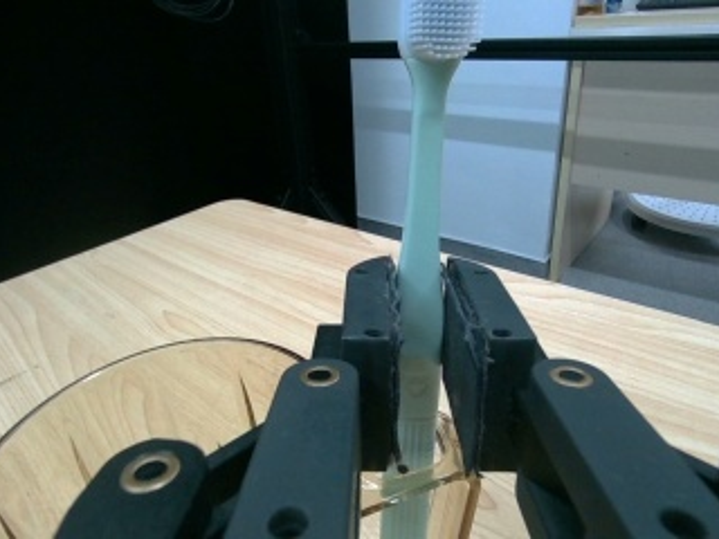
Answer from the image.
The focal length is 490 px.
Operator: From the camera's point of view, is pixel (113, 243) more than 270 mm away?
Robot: yes
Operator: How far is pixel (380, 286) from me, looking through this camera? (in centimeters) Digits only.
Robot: 9.4
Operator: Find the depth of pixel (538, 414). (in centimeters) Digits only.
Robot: 6.7
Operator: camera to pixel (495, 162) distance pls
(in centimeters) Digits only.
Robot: 141.7
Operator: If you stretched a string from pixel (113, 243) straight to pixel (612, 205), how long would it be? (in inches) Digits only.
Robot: 74.3
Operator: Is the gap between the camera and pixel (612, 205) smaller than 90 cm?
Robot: no
